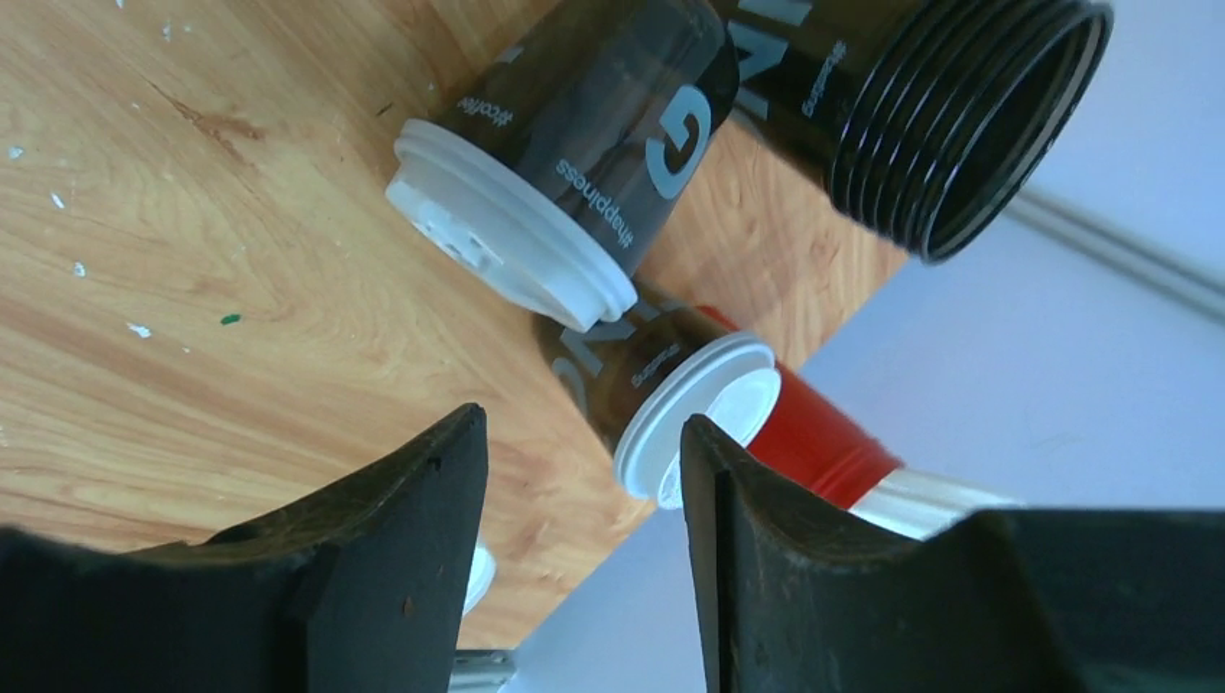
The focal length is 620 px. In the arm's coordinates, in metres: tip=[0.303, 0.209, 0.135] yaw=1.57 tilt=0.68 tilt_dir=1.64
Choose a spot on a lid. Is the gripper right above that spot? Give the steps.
Lid: at (474, 208)
Going straight down, the gripper lands at: (369, 196)
Offset right in the image ≈ 0.013 m
Offset up in the image ≈ 0.020 m
Image right, in the arm's axes = (cos(yaw), sin(yaw)) = (cos(1.57), sin(1.57)) = (0.001, 1.000)
Image up, in the arm's axes = (-sin(yaw), cos(yaw)) = (-1.000, 0.001)
Move = offset right * image right + offset up * image up = 0.013 * (0.001, 1.000) + 0.020 * (-1.000, 0.001) = (-0.020, 0.013) m
Target = tip + move = (0.303, 0.209) + (-0.020, 0.013) = (0.283, 0.222) m
Length of the move = sqrt((-0.020)^2 + 0.013^2) = 0.024 m
Lined up (within 0.02 m)? 0.024 >= 0.02, so no
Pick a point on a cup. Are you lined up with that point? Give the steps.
Cup: at (546, 172)
Going straight down, the gripper lands at: (369, 196)
Offset right in the image ≈ 0.034 m
Offset up in the image ≈ 0.025 m
Image right, in the arm's axes = (cos(yaw), sin(yaw)) = (cos(1.57), sin(1.57)) = (0.001, 1.000)
Image up, in the arm's axes = (-sin(yaw), cos(yaw)) = (-1.000, 0.001)
Move = offset right * image right + offset up * image up = 0.034 * (0.001, 1.000) + 0.025 * (-1.000, 0.001) = (-0.025, 0.034) m
Target = tip + move = (0.303, 0.209) + (-0.025, 0.034) = (0.278, 0.243) m
Length of the move = sqrt((-0.025)^2 + 0.034^2) = 0.042 m
Lined up (within 0.02 m)? 0.042 >= 0.02, so no
